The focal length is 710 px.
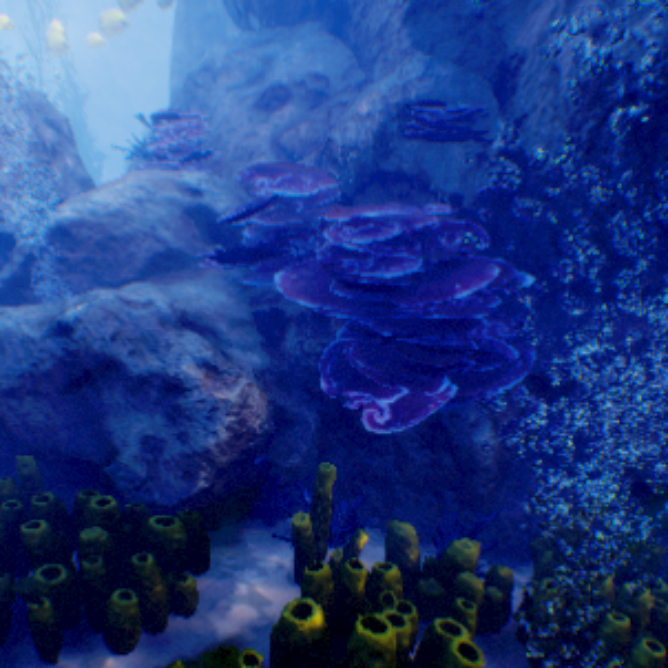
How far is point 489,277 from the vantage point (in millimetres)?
5078

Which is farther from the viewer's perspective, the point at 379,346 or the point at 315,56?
the point at 315,56

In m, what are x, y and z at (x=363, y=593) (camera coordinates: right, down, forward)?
(0.13, 1.20, 3.11)

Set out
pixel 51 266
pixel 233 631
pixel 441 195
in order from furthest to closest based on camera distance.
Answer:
pixel 51 266 → pixel 441 195 → pixel 233 631

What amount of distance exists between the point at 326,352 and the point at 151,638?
2.66 m

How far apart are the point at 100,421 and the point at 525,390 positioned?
3.11 metres

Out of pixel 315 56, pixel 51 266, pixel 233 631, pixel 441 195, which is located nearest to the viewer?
pixel 233 631

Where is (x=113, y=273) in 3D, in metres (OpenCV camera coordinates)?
(-2.25, -0.57, 7.30)

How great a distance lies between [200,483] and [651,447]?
10.4 ft

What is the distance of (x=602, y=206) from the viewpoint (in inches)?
190

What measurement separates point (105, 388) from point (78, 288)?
267 cm

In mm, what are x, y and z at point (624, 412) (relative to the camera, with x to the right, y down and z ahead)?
(2074, 594, 5097)

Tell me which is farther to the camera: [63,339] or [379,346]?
[379,346]

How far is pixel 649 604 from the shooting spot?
3.42m

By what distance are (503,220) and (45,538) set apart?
4408 millimetres

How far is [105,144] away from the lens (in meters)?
38.5

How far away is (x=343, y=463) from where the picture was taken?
5.69 metres

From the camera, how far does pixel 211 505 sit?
509cm

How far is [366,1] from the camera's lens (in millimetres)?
9022

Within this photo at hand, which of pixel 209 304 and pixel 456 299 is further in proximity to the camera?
pixel 209 304

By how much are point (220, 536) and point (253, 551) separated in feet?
1.38

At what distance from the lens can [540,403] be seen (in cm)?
535

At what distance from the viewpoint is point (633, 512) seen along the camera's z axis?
5.08 metres
